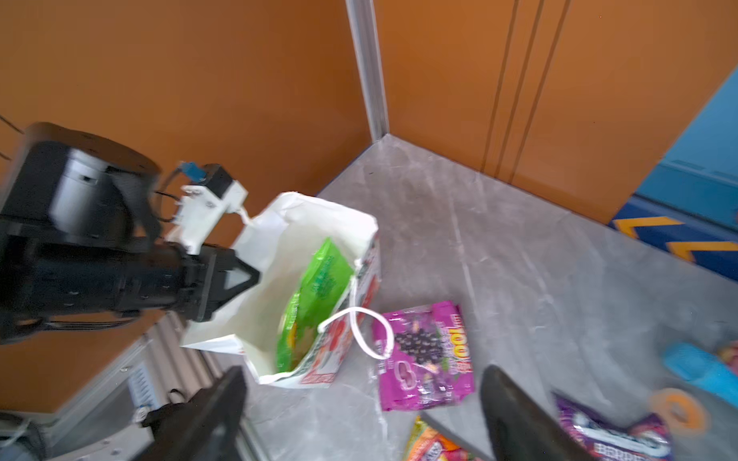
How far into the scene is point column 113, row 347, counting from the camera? 0.575 m
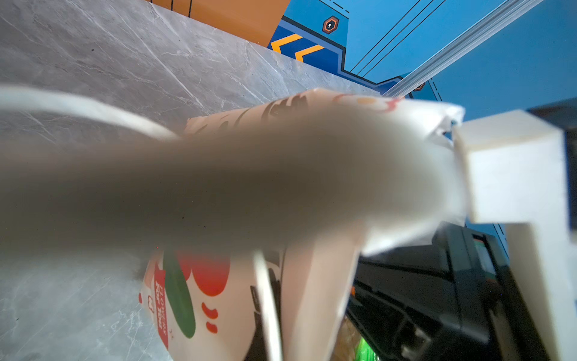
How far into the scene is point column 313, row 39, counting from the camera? 0.580 m
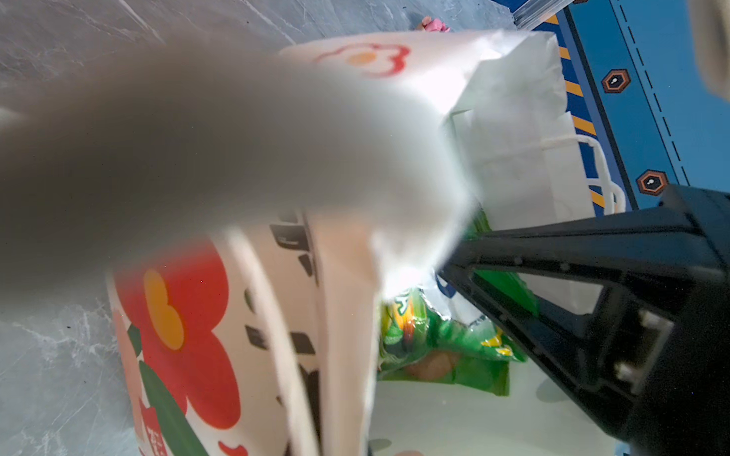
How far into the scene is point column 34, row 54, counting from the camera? 0.246 m
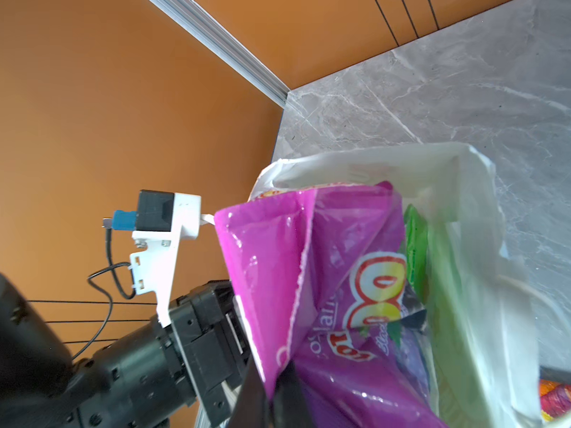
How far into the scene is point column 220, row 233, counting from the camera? 0.068 m
